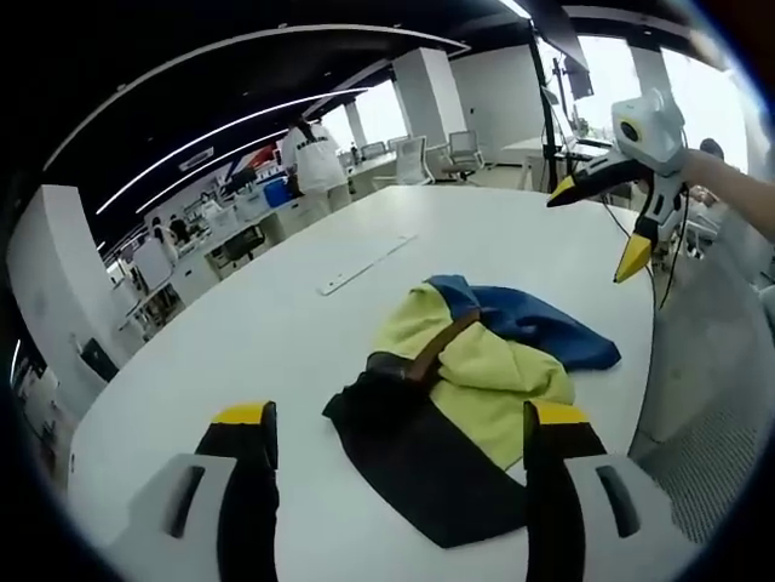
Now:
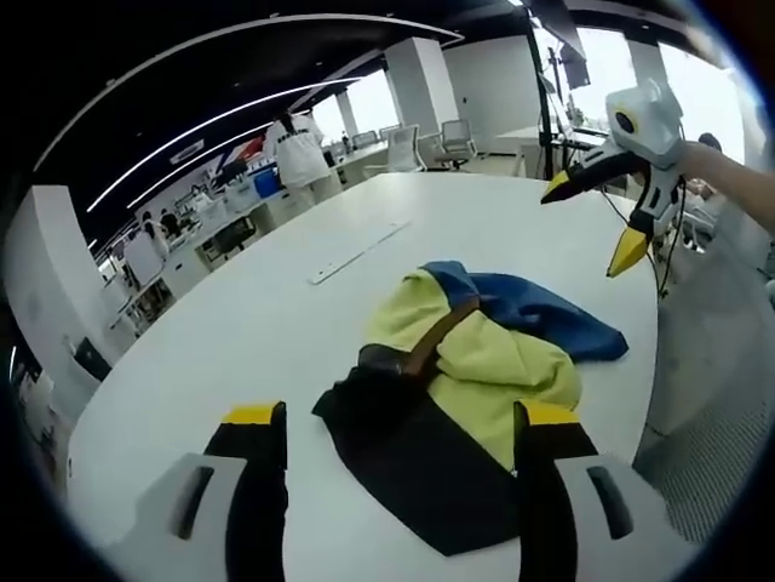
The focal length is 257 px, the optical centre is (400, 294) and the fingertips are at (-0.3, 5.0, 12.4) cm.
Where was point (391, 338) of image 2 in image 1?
[397, 347]
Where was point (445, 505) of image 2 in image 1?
[443, 500]
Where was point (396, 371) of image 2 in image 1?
[400, 376]
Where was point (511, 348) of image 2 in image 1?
[508, 357]
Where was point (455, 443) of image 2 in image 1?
[455, 443]
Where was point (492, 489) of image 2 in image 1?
[488, 486]
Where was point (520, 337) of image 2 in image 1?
[516, 347]
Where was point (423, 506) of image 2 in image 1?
[423, 501]
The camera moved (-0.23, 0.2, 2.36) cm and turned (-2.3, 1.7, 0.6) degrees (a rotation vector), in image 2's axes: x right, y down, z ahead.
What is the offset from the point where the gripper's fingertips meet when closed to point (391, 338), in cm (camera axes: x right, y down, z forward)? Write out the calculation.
Match in image 1: (397, 347)
Lens distortion: small
Without the rotation = (397, 347) rotated by (2.3, -1.7, -0.6) degrees = (390, 336)
Shift in y = 336 - 338 = -2 px, too small to triangulate
Depth ≈ 27.2 cm
Right of the camera = (x - centre x) * depth / focal length = (391 - 400) * 27.2 / 257 = -1.0 cm
Down from the camera = (y - centre y) * depth / focal length = (338 - 294) * 27.2 / 257 = 4.7 cm
Offset = (right, down, depth) - fingertips = (-1.0, 4.7, 27.2) - (-0.3, 5.0, 12.4) = (-0.7, -0.3, 14.8) cm
Would the fingertips close on that exact spot? no
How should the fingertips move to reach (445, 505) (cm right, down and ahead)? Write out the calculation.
Match in image 1: (443, 500)
Lens distortion: too large to triangulate
Depth ≈ 15.7 cm
Right of the camera ≈ 3.7 cm
Down from the camera ≈ 17.4 cm
Offset = (right, down, depth) - fingertips = (3.7, 17.4, 15.7) - (-0.3, 5.0, 12.4) = (4.0, 12.4, 3.3) cm
Would the fingertips close on that exact spot? no
